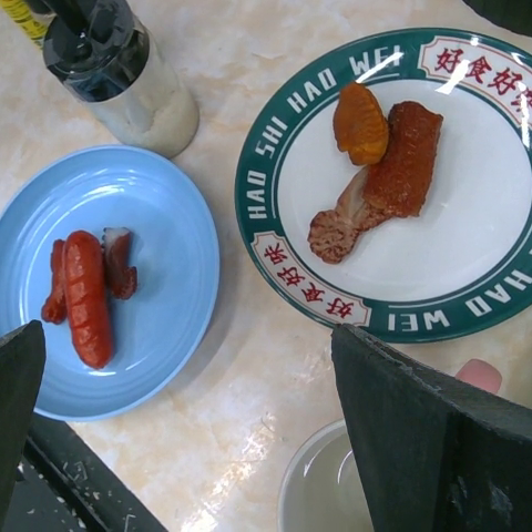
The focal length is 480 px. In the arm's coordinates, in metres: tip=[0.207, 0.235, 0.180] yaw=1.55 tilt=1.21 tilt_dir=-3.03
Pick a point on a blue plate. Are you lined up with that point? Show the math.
Blue plate: at (112, 185)
Going straight down, the gripper lands at: (283, 380)
Offset right in the image: about -0.120 m
Offset up in the image: about 0.150 m
Image right, in the arm's axes = (cos(yaw), sin(yaw)) = (cos(1.55), sin(1.55)) = (0.021, 1.000)
Image up, in the arm's axes = (-sin(yaw), cos(yaw)) = (-1.000, 0.021)
Move = offset right * image right + offset up * image up = -0.120 * (0.021, 1.000) + 0.150 * (-1.000, 0.021) = (-0.153, -0.117) m
New position = tip + move = (0.207, 0.235) + (-0.153, -0.117) = (0.054, 0.118) m
Distance to move = sqrt((-0.153)^2 + (-0.117)^2) = 0.193 m
Lined up (within 0.02 m)? 0.193 >= 0.02, so no
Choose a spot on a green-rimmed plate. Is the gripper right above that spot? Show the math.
Green-rimmed plate: at (446, 270)
Going straight down, the gripper lands at: (283, 380)
Offset right in the image: about 0.100 m
Offset up in the image: about 0.058 m
Image right, in the arm's axes = (cos(yaw), sin(yaw)) = (cos(1.55), sin(1.55)) = (0.021, 1.000)
Image up, in the arm's axes = (-sin(yaw), cos(yaw)) = (-1.000, 0.021)
Move = offset right * image right + offset up * image up = 0.100 * (0.021, 1.000) + 0.058 * (-1.000, 0.021) = (-0.056, 0.101) m
New position = tip + move = (0.207, 0.235) + (-0.056, 0.101) = (0.151, 0.336) m
Distance to move = sqrt((-0.056)^2 + 0.101^2) = 0.115 m
Lined up (within 0.02 m)? 0.115 >= 0.02, so no
